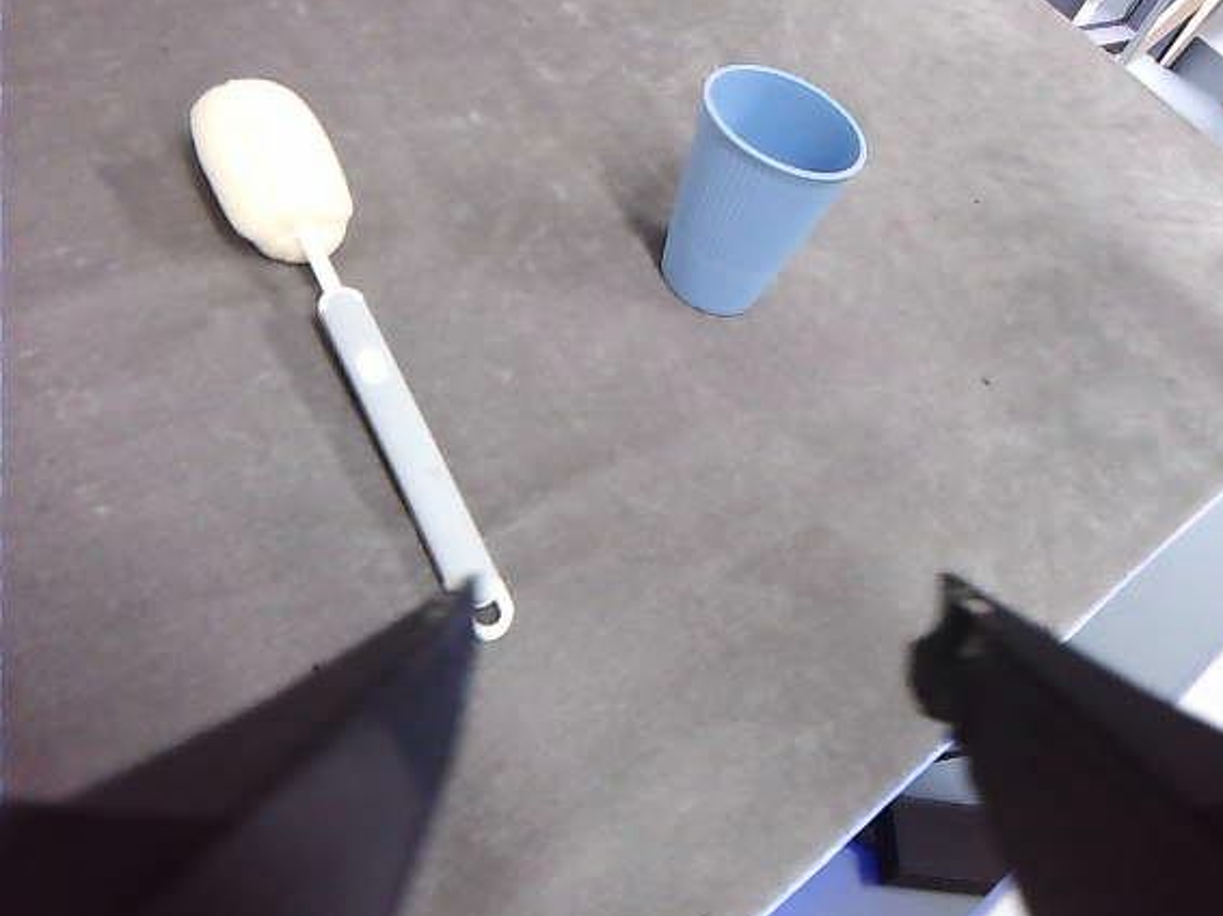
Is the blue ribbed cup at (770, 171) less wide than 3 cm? No
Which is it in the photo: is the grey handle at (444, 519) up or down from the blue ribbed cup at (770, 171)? down
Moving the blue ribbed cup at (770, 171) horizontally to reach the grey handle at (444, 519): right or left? left
